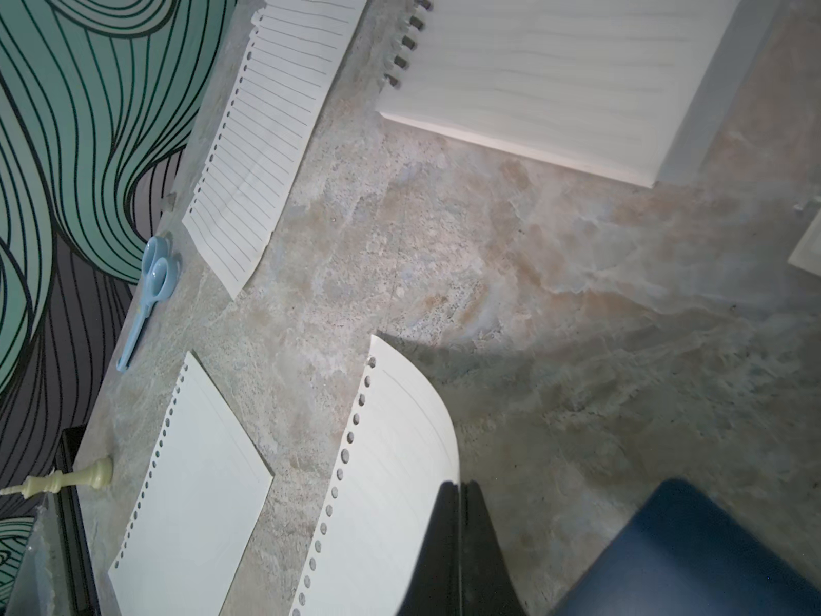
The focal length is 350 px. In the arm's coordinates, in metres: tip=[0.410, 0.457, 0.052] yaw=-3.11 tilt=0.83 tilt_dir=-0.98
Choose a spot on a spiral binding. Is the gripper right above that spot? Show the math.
Spiral binding: pixel (412, 22)
Spot straight below the gripper: (510, 470)
Error right in the picture ≈ -0.045 m
Error up in the picture ≈ 0.209 m
Picture right, in the arm's axes = (cos(yaw), sin(yaw)) = (cos(-3.11), sin(-3.11)) = (-1.000, -0.032)
Picture up, in the arm's axes = (-sin(yaw), cos(yaw)) = (0.032, -1.000)
Move = error right × picture right + error up × picture up = -0.045 × (-1.000, -0.032) + 0.209 × (0.032, -1.000) = (0.052, -0.208) m
Target = tip + move = (0.410, 0.457) + (0.052, -0.208) = (0.462, 0.249) m
Distance to move = √(0.052² + (-0.208)²) = 0.214 m
Lined up (within 0.02 m)? 0.214 ≥ 0.02, so no
